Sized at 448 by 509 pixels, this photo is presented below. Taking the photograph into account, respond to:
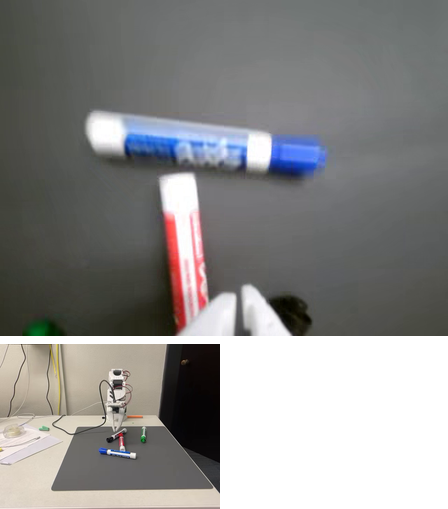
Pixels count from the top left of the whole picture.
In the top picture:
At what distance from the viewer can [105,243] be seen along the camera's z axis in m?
0.145

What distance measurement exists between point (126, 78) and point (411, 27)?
7.36 inches

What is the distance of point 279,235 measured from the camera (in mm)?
141

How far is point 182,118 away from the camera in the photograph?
152mm

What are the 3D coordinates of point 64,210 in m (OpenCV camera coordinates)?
(-0.097, 0.023, 0.148)

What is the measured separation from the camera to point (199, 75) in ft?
0.510

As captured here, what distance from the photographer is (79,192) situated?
14.9cm

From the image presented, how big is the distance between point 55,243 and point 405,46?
0.818ft

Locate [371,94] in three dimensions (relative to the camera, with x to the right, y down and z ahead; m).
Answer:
(0.091, -0.048, 0.149)

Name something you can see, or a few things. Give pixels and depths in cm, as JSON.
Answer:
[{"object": "blue marker", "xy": [204, 148], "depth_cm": 12.9}]

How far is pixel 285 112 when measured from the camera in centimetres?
15.0

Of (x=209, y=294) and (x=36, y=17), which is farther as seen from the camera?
(x=36, y=17)

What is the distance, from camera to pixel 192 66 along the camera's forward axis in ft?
0.515

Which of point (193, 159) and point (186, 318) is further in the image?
point (193, 159)

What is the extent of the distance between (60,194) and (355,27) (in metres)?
0.214

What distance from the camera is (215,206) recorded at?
14.4 centimetres

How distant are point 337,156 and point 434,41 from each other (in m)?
0.101

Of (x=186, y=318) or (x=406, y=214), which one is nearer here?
(x=186, y=318)
